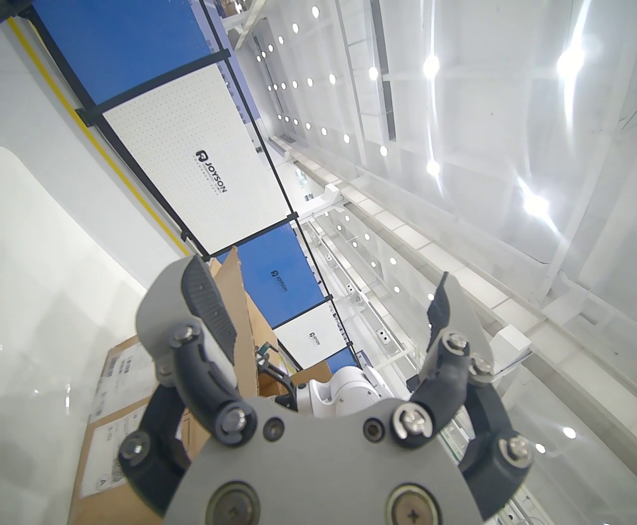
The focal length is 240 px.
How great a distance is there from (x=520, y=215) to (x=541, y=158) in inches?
42.62

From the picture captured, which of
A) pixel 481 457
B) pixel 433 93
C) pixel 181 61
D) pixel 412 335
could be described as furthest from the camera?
pixel 412 335

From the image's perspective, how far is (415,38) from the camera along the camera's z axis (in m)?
4.176

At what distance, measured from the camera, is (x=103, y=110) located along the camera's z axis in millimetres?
1692

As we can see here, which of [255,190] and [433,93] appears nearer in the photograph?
[255,190]

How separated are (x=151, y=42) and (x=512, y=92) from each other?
4.737m

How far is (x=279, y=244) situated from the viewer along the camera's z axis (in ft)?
9.208

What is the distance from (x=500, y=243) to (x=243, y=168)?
5.087 meters

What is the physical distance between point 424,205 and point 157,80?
5829mm

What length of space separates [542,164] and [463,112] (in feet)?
5.525

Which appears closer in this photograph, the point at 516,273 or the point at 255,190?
the point at 255,190

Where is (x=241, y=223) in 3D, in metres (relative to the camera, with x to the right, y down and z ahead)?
(-0.883, -0.413, 2.510)

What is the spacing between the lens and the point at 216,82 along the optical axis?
6.022ft

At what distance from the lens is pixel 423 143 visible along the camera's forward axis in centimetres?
526.9

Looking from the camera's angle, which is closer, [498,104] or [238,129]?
[238,129]

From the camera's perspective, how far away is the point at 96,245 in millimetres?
433

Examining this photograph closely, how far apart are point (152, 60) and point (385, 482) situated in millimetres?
2592

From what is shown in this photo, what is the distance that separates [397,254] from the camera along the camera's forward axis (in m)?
6.991

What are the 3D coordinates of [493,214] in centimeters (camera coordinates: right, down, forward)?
(344.9, -98.3, 474.1)

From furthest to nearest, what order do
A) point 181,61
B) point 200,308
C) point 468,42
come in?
point 468,42 → point 181,61 → point 200,308

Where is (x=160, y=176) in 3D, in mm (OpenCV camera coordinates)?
(-1432, -758, 2016)

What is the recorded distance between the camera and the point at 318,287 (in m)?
3.392

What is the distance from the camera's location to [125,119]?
1.761m
